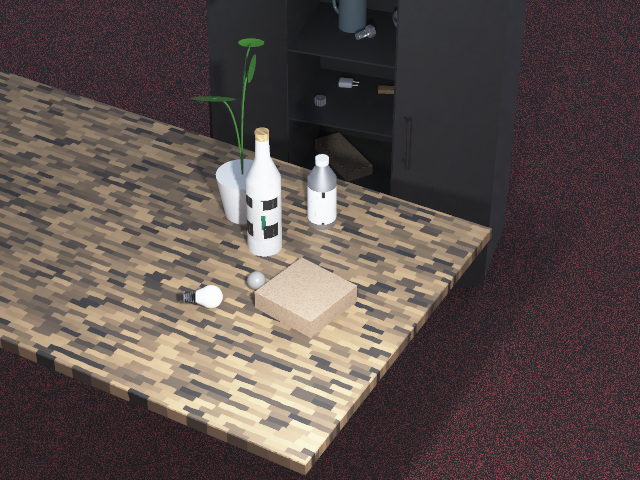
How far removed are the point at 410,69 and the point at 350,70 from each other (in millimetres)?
627

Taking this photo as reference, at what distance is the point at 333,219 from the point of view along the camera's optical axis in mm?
3221

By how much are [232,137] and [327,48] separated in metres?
0.364

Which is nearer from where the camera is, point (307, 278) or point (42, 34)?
point (307, 278)

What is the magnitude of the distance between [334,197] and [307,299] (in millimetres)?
322

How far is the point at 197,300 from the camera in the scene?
2.983 metres

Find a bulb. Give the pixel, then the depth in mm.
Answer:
(205, 296), 2973 mm

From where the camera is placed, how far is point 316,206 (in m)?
3.186

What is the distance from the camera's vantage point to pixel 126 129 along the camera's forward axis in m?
3.554

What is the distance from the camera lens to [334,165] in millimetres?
4280

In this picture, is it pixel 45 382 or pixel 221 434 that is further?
pixel 45 382

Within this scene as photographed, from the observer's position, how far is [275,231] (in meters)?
3.116

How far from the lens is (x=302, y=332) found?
2.937 metres

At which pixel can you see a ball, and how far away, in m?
[256, 280], 3.026 m

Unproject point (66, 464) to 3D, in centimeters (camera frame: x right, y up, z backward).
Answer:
(-64.2, -56.9, -363.1)

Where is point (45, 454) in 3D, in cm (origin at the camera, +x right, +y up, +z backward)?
(-70.1, -54.7, -365.9)

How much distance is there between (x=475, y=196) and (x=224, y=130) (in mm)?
726

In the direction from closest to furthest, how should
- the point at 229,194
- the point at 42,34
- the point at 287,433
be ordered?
the point at 287,433 → the point at 229,194 → the point at 42,34

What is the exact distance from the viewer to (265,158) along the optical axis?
3.018m
